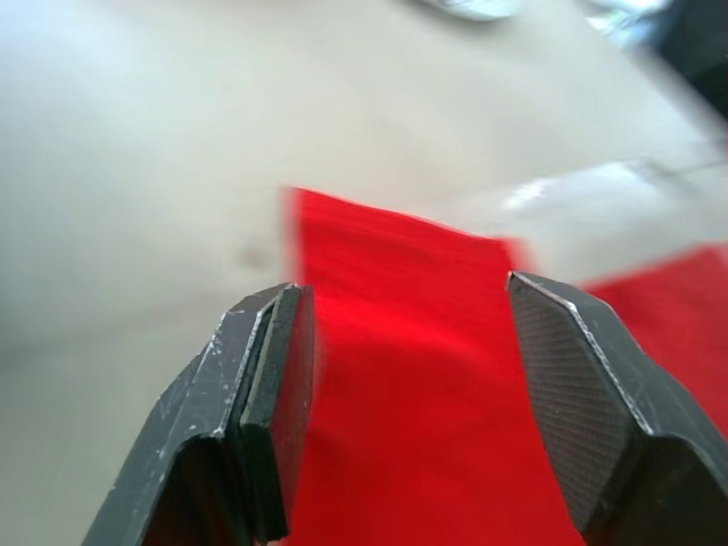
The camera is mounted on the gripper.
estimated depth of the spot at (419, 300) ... 180 mm
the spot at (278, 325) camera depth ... 69 mm
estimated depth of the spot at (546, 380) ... 79 mm
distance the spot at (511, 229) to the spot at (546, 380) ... 176 mm
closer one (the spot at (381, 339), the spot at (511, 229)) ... the spot at (381, 339)
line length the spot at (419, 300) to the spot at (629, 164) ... 280 mm
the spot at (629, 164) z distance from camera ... 358 mm
